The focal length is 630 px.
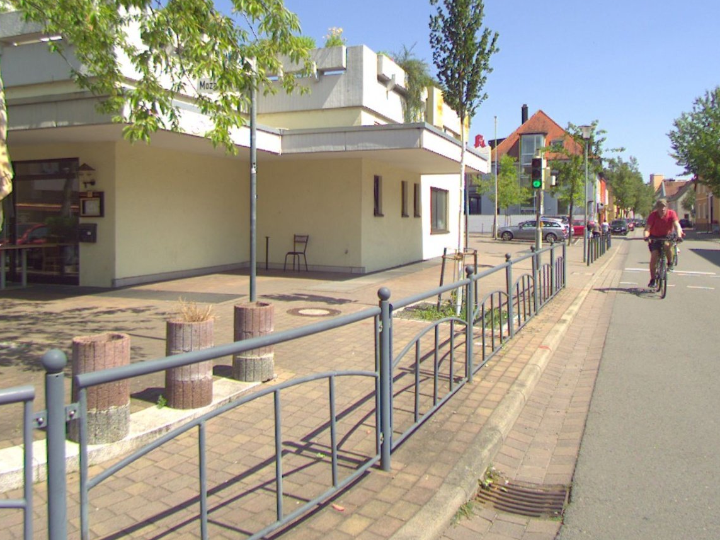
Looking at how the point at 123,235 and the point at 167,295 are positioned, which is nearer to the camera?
the point at 167,295

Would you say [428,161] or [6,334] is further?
[428,161]

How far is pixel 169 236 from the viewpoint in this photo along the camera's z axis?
1297 cm

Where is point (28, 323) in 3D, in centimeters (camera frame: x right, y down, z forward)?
(-423, 66, 787)

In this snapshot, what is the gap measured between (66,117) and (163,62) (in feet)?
14.8

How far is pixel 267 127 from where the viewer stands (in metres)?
12.6

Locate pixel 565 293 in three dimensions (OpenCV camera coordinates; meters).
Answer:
(3.82, 0.42, 11.85)

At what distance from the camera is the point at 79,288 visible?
449 inches

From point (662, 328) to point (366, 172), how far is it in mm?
7929

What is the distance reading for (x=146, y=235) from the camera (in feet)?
40.5

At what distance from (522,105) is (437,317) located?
64.3 metres

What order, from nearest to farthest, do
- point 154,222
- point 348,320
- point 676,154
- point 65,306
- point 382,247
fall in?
point 348,320 < point 65,306 < point 154,222 < point 382,247 < point 676,154

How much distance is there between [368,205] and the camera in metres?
15.2

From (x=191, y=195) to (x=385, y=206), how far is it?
515cm

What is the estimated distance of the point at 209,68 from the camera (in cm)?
443

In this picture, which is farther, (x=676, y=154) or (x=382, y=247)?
(x=676, y=154)

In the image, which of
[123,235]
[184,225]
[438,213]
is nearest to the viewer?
[123,235]

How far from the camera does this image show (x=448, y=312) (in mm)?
8628

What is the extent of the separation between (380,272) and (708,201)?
7711cm

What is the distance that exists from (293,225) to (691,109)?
1810 inches

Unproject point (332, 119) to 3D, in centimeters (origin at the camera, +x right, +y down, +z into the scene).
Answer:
(-67, -350, 1490)

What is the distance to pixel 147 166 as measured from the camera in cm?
1225

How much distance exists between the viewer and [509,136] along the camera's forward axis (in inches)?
2605
